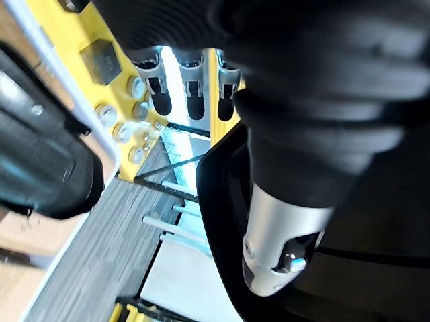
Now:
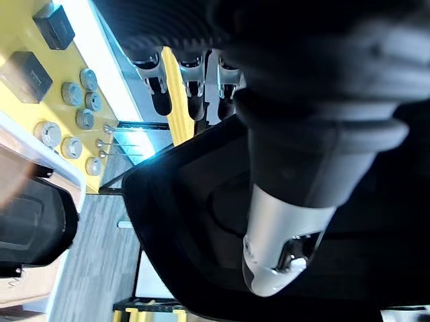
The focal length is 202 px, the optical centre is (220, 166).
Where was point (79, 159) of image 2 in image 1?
[125, 145]
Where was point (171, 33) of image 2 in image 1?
on the gripper
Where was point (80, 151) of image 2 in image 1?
[128, 139]
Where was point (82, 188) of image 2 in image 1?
[116, 163]
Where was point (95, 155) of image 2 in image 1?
[140, 146]
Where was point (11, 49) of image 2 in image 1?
[97, 35]
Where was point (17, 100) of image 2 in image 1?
[88, 79]
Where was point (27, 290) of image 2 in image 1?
[36, 241]
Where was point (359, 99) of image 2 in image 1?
on the gripper
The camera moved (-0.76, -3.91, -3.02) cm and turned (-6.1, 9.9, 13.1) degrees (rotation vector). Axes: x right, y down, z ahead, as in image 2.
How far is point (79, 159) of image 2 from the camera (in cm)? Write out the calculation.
Same point in image 1: (125, 145)
Lens distortion: small
Corrected for the turn = (125, 145) rotated by (6.1, -9.9, -13.1) degrees = (72, 149)
Parallax in y = 149 − 159 = -10 px
Pixels from centre = 149 − 166 = -17 px
Depth = (focal length × move down − pixels from centre × move ahead) ÷ parallax = (202 × (-3.91) − (-17) × (-3.02)) ÷ (-10) = (-789.82 − 51.34) ÷ (-10) = -841.16 ÷ (-10) = 84.1 cm
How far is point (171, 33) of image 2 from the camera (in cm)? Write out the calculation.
Same point in image 1: it moves with the camera, so can't triangulate
Estimated depth ≈ 6.8 cm
